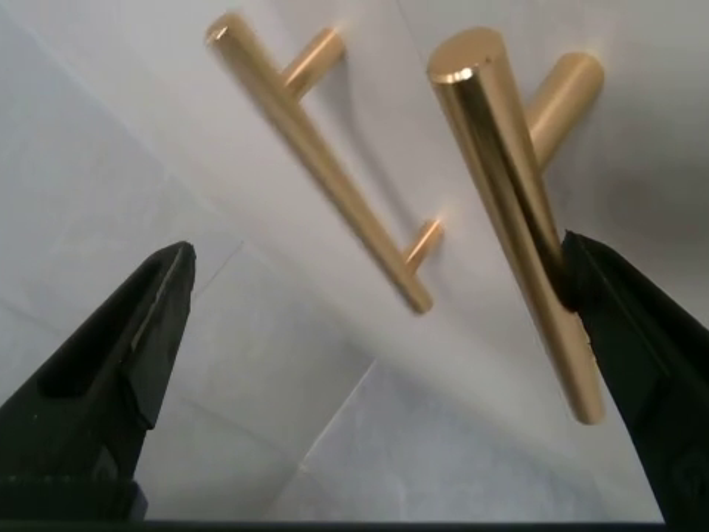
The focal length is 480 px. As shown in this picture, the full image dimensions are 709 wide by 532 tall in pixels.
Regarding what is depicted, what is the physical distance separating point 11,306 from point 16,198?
0.111 m

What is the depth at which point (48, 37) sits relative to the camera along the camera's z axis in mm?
397

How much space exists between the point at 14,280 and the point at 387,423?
0.588 meters

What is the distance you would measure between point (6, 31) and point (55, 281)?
0.237m

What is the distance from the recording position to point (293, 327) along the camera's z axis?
0.735 meters

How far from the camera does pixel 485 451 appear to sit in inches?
28.67

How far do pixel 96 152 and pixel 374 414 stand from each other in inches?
23.55

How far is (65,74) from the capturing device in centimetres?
43.5

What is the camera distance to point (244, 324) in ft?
2.209

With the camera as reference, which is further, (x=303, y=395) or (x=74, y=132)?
(x=303, y=395)

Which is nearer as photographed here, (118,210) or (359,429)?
(118,210)

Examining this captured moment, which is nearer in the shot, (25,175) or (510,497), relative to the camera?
(25,175)

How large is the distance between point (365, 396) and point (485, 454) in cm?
23.0

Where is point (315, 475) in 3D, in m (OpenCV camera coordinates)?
(-0.069, 0.365, 0.844)

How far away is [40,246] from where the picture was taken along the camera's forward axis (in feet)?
1.559

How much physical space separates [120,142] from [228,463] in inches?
19.78

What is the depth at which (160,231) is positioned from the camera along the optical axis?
1.809 feet

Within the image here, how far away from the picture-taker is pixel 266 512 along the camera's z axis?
849mm

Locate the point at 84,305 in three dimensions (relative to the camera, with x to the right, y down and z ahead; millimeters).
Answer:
(-296, 43, 523)

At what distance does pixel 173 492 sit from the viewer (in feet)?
2.285

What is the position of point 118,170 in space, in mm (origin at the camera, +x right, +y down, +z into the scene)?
(-248, -100, 500)
